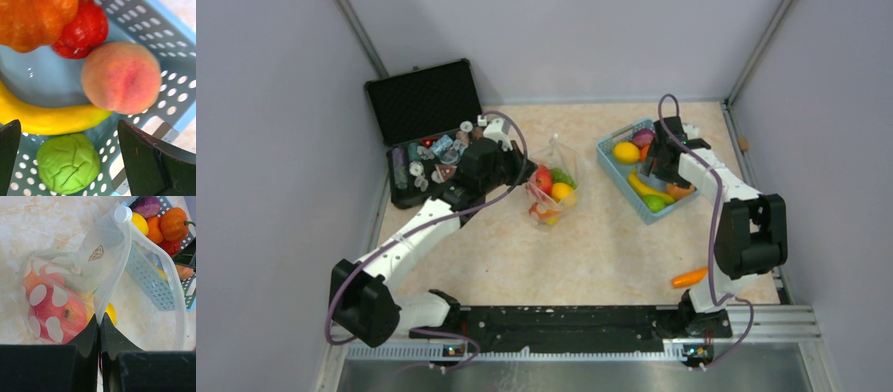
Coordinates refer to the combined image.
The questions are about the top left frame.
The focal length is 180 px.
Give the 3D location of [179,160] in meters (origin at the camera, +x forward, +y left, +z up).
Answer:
(0.071, -0.031, -0.024)

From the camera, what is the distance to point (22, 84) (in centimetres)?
20.5

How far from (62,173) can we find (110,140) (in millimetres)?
74

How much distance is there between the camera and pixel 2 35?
0.098 meters

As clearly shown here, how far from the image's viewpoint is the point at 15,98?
0.189m

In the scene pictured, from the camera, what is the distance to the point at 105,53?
16.4cm

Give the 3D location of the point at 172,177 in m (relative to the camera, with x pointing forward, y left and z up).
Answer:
(0.073, -0.029, -0.031)

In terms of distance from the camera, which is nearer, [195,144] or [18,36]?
[18,36]

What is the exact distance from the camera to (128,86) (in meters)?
0.159

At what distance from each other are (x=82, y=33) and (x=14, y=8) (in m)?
0.067

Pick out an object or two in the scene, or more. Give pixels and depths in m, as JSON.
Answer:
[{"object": "green cabbage", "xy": [68, 163], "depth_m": 0.174}, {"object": "banana", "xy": [31, 114], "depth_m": 0.184}]

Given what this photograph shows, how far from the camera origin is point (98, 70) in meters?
0.163

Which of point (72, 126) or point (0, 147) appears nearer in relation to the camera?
point (0, 147)

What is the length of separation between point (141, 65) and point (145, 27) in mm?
37

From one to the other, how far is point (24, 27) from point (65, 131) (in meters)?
0.123

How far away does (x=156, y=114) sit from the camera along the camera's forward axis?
0.183m

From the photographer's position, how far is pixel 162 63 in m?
0.220

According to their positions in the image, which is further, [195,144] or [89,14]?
[195,144]
